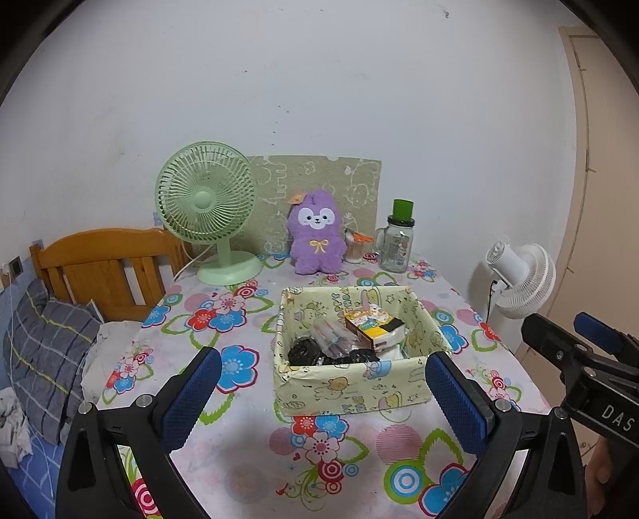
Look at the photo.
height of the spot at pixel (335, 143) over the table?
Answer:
31.8 centimetres
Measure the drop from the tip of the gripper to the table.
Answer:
18.4 centimetres
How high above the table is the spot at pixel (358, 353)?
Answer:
7.5 centimetres
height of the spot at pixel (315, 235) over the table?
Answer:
9.0 centimetres
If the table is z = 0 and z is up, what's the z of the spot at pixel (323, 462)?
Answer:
0.0 centimetres
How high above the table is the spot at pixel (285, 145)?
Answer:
30.8 centimetres
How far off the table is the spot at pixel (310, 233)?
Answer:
9.5 centimetres
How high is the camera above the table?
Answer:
27.6 centimetres
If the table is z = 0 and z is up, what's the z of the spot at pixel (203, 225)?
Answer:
15.5 centimetres
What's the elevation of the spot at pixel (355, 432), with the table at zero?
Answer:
0.0 centimetres
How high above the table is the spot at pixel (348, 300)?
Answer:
8.0 centimetres
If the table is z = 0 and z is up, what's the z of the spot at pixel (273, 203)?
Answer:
14.8 centimetres
